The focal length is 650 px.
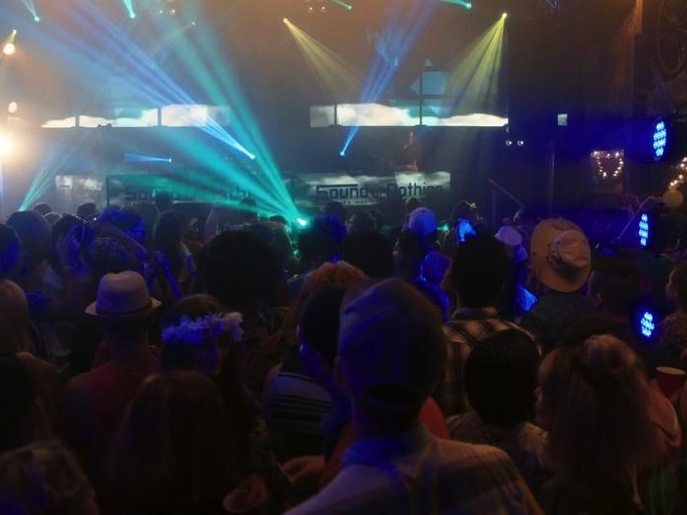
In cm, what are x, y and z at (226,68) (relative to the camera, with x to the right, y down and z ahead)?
(-277, -448, 1564)

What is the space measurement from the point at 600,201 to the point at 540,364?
1184cm

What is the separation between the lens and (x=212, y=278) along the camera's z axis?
2617 mm

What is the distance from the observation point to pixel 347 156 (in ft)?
49.7

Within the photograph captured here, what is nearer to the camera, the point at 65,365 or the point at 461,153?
the point at 65,365

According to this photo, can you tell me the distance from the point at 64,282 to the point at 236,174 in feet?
36.5

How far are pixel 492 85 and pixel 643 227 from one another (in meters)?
10.7

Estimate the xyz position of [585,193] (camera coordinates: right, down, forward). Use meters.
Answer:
(4.96, -1.30, 13.11)

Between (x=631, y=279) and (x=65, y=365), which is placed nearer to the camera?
(x=631, y=279)

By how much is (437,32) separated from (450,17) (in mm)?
450

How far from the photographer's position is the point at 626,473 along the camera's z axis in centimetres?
159

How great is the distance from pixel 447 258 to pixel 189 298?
2839 mm

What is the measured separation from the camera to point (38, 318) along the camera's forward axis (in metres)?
3.44

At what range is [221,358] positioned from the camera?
6.32ft

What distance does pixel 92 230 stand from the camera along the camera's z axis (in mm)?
4025

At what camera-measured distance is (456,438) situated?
72.3 inches

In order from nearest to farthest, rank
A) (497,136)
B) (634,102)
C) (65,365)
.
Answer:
(65,365), (634,102), (497,136)

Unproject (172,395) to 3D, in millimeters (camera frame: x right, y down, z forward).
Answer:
(-406, 328, 1576)

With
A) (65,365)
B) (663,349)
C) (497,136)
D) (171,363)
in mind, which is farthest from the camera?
(497,136)

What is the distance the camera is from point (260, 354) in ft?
8.17

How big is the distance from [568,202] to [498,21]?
4.54 meters

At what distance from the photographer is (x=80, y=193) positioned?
527 inches

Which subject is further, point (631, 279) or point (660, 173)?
point (660, 173)
